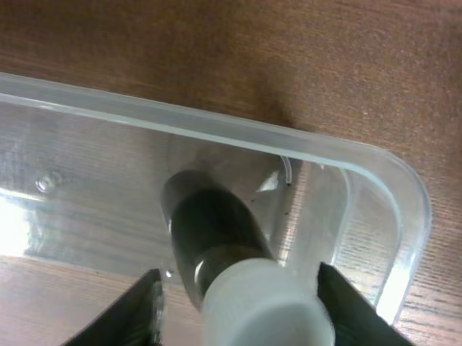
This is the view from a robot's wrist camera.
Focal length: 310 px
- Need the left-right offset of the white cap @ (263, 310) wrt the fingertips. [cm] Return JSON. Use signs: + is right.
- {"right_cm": 0.8}
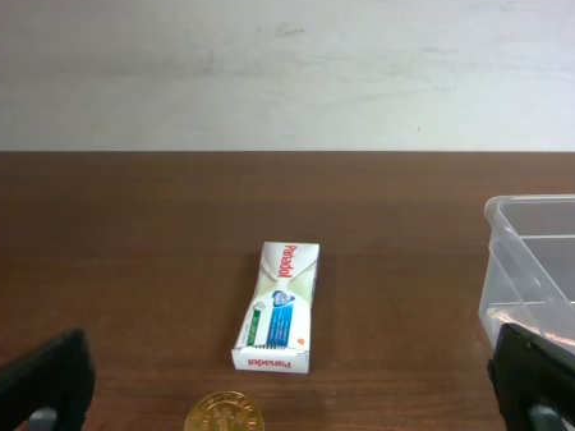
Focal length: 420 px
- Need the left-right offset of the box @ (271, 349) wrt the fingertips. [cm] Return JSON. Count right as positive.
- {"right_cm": -1.6}
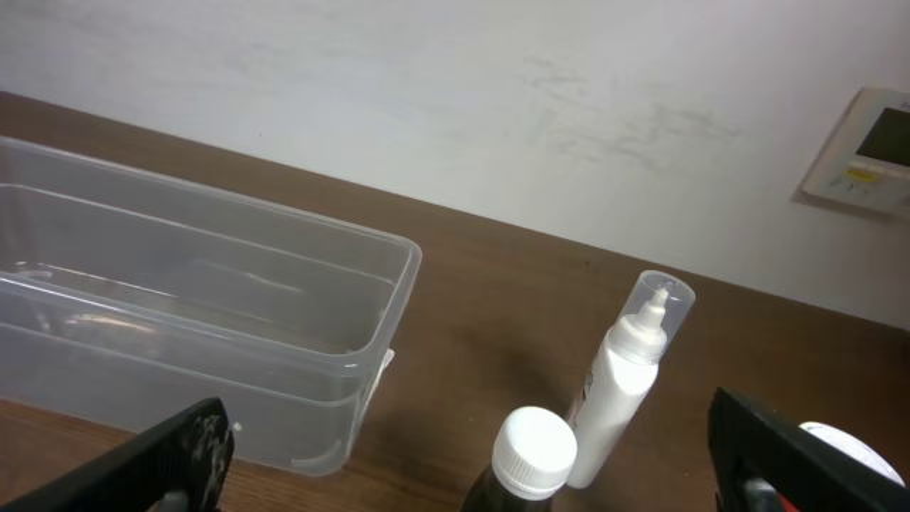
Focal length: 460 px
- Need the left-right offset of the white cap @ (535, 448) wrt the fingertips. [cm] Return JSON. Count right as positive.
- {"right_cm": 3.0}
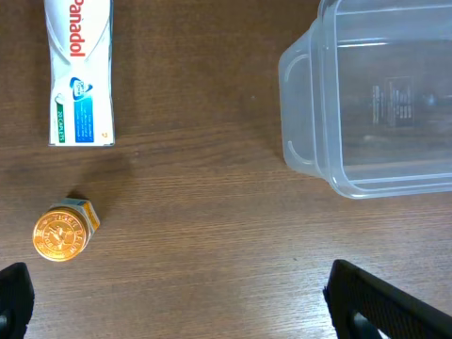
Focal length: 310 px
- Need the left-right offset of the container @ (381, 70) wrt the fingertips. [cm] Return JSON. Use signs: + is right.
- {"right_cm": 19.0}
